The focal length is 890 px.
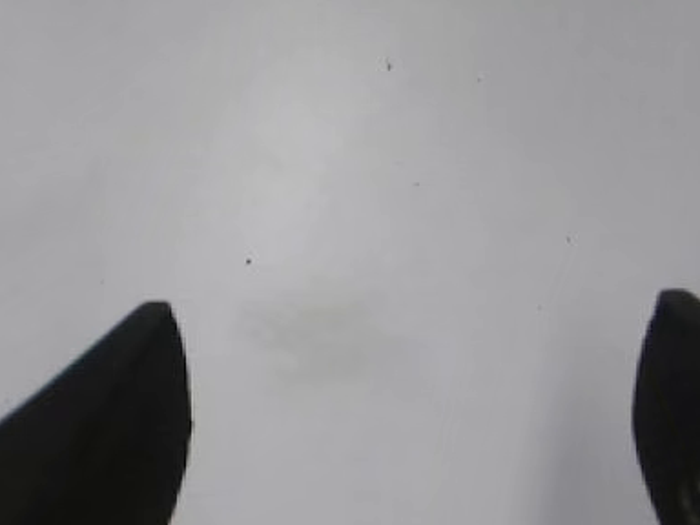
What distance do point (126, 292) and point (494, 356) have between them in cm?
14.1

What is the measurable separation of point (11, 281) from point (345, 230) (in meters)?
0.13

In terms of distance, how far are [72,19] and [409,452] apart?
21.4 cm

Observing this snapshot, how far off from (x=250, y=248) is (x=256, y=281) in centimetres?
1.3

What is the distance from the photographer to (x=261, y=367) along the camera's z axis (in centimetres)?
33.9

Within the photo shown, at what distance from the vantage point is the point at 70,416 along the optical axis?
0.305 ft

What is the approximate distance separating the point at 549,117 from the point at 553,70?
18 mm

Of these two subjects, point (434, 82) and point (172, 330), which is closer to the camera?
point (172, 330)

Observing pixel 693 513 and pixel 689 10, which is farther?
pixel 689 10

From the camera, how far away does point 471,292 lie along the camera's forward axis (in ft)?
1.07

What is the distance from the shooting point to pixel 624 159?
31.8cm

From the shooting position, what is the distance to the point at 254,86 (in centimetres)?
34.6

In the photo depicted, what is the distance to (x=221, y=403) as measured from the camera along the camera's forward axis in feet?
1.12

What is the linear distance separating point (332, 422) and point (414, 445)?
31 mm

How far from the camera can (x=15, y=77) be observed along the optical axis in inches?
14.35

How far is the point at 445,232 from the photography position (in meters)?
0.33

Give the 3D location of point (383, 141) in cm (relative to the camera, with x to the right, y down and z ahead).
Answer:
(1.3, -4.6, 33.5)

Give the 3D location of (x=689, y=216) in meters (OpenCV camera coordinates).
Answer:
(0.122, -0.016, 0.313)

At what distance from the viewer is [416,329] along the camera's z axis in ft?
1.08

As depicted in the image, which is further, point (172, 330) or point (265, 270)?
point (265, 270)

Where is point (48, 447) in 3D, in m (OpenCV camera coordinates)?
(-0.028, 0.017, 0.088)
